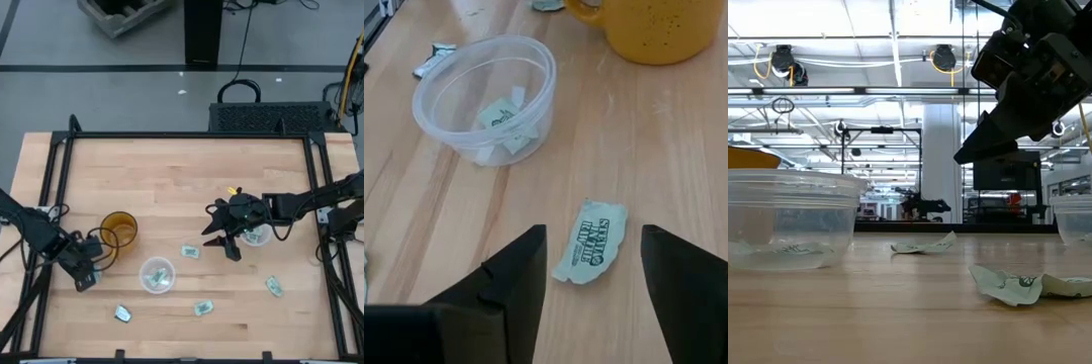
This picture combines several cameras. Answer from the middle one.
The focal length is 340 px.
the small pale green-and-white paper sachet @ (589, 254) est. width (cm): 3
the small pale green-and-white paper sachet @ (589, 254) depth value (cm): 20
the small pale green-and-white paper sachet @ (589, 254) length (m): 0.06
